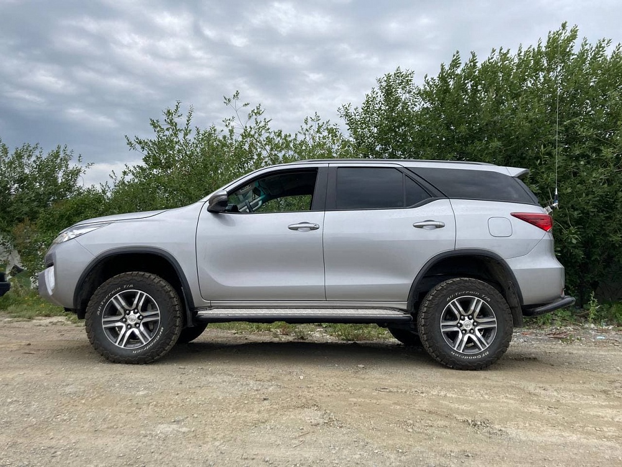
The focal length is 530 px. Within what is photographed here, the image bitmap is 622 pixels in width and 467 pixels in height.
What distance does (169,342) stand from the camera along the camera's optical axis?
15.6 ft

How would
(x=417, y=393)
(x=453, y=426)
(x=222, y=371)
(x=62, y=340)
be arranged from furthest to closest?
(x=62, y=340)
(x=222, y=371)
(x=417, y=393)
(x=453, y=426)

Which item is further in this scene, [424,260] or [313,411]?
[424,260]

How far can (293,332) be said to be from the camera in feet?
24.5

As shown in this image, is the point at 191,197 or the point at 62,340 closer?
the point at 62,340

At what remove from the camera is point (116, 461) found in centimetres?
256

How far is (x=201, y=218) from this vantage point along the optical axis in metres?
4.96

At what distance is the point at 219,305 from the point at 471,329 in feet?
7.51

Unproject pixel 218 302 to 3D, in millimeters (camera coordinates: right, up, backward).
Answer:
(-856, -633, -4887)

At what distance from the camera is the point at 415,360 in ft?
17.3

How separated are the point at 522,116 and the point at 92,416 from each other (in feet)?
23.7

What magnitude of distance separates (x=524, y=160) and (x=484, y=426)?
638 centimetres

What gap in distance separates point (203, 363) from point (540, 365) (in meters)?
3.28

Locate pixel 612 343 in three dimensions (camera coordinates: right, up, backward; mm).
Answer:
(3980, -1447, -6992)

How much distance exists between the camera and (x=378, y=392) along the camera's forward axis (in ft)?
12.8

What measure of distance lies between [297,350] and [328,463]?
10.6 ft

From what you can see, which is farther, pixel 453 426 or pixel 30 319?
pixel 30 319

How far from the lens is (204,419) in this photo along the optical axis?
3180mm

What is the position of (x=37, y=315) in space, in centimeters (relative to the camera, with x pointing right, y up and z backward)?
(-473, -141, -917)

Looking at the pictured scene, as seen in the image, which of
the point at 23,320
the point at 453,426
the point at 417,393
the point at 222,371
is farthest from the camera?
the point at 23,320

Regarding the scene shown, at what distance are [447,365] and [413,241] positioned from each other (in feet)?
3.77

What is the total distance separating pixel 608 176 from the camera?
805 centimetres

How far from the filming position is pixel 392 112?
9656 millimetres
